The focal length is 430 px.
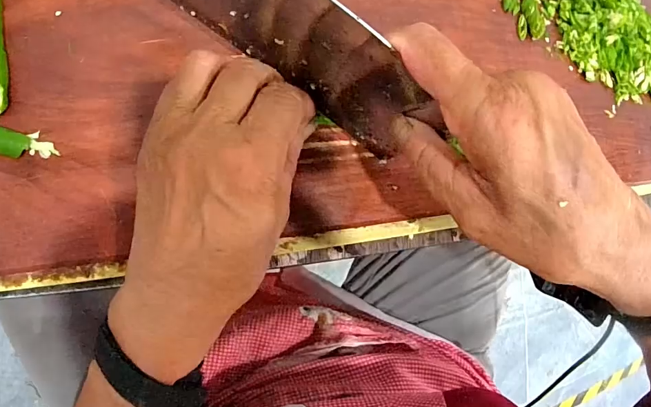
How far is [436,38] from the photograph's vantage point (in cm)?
14.4

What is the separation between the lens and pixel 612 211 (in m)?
0.13

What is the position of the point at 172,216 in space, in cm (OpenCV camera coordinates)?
(-6.3, 0.5, 16.9)

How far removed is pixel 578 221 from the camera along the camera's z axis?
130 mm

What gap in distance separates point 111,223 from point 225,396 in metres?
0.18

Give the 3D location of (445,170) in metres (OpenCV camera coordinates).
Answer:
(0.048, -0.013, 0.164)

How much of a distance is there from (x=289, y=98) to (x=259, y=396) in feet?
0.76

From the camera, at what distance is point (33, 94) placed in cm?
20.4

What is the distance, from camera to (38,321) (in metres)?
0.27

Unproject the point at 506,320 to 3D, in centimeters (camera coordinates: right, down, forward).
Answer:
(54.1, 33.7, 114.8)

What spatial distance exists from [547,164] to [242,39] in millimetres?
159

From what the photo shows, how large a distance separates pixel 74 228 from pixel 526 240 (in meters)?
0.22

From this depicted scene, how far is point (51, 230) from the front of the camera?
19.9cm

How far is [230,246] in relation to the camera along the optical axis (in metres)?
0.17

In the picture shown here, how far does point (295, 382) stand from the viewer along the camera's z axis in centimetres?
31.0

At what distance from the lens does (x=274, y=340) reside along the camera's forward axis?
0.34 m
